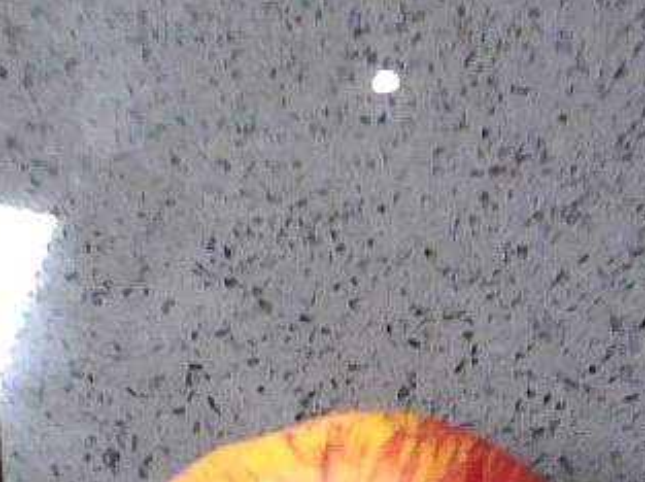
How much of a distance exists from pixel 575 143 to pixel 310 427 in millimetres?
98

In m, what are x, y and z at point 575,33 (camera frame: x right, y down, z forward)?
(0.052, -0.043, 0.208)

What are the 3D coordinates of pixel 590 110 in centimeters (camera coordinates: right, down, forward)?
(5.4, -2.6, 20.2)

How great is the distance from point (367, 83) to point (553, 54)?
39 mm

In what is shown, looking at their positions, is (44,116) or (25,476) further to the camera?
(44,116)

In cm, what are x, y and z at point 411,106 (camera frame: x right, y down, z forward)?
(1.8, -2.8, 20.6)

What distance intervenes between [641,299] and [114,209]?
0.103 m

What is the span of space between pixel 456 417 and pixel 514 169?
0.165 feet

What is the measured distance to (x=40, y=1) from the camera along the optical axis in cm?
22.4

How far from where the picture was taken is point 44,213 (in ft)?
0.671

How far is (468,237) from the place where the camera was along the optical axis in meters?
0.194

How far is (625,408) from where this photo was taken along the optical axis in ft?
0.591

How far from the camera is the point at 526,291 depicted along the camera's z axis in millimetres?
189

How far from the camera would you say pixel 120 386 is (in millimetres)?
190

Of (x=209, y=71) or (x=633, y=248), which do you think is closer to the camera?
(x=633, y=248)

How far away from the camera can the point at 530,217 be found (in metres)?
0.195

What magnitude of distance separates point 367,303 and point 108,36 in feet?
0.271

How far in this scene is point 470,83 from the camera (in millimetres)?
206

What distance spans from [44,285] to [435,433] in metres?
0.101

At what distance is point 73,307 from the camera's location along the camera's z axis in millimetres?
197
